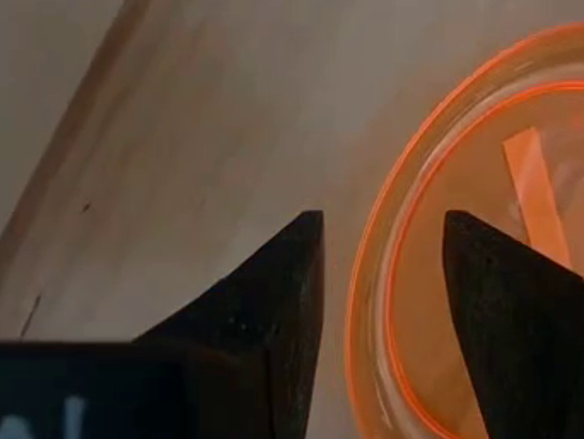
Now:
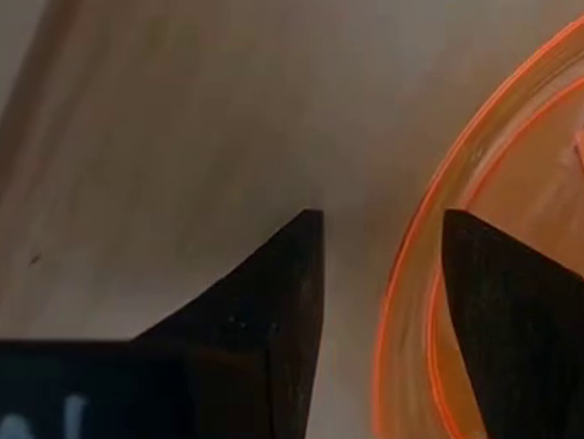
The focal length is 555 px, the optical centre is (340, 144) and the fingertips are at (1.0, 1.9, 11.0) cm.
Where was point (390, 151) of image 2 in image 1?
[361, 148]
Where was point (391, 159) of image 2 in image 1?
[362, 155]
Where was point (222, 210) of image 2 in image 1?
[232, 188]
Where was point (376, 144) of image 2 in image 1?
[351, 142]
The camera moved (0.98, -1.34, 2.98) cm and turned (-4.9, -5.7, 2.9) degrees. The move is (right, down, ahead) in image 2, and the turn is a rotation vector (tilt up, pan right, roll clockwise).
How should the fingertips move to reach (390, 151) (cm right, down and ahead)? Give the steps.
Match in image 1: (361, 148)
Lens distortion: small
Without the rotation = (361, 148) rotated by (4.9, 5.7, -2.9) degrees = (416, 98)
Disparity in y = 98 - 151 = -53 px
Pixels from centre = 98 - 144 = -46 px
Depth = (focal length · move down - pixels from centre · move ahead) / disparity = (555 · (-1.34) - (-46) · 2.98) / (-53) = (-743.7 - (-137.08)) / (-53) = -606.62 / (-53) = 11.4 cm
Right of the camera = (x - centre x) · depth / focal length = (390 - 340) · 11.4 / 555 = 1.0 cm
Down from the camera = (y - centre y) · depth / focal length = (151 - 144) · 11.4 / 555 = 0.1 cm
Offset = (right, down, depth) - fingertips = (1.0, 0.1, 11.4) - (1.0, 1.9, 11.0) = (0.0, -1.8, 0.4) cm
Between the fingers? maybe
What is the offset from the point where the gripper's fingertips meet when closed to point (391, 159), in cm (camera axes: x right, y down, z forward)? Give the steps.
Match in image 1: (362, 155)
Lens distortion: small
Without the rotation = (362, 155) rotated by (4.9, 5.7, -2.9) degrees = (417, 105)
Disparity in y = 105 - 159 = -54 px
Pixels from centre = 105 - 144 = -39 px
Depth = (focal length · move down - pixels from centre · move ahead) / disparity = (555 · (-1.34) - (-39) · 2.98) / (-54) = (-743.7 - (-116.22)) / (-54) = -627.48 / (-54) = 11.6 cm
Right of the camera = (x - centre x) · depth / focal length = (391 - 340) · 11.6 / 555 = 1.1 cm
Down from the camera = (y - centre y) · depth / focal length = (159 - 144) · 11.6 / 555 = 0.3 cm
Offset = (right, down, depth) - fingertips = (1.1, 0.3, 11.6) - (1.0, 1.9, 11.0) = (0.1, -1.6, 0.6) cm
Between the fingers? maybe
